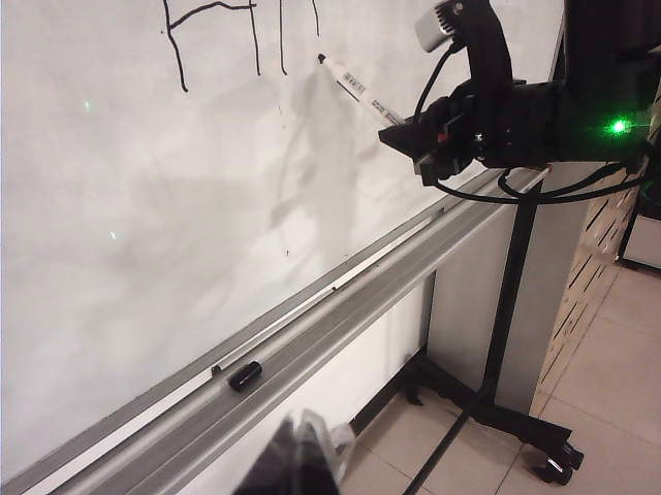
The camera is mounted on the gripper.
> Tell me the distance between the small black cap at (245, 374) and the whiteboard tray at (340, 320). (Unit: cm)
13 cm
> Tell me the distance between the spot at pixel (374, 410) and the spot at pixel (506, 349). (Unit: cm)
49 cm
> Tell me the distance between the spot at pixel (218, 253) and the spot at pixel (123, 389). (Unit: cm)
14 cm
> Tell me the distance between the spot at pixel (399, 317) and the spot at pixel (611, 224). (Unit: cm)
85 cm
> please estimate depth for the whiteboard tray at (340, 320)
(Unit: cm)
55 cm
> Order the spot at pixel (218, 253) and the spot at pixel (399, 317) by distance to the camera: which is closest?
the spot at pixel (218, 253)
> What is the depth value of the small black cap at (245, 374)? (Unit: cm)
47 cm
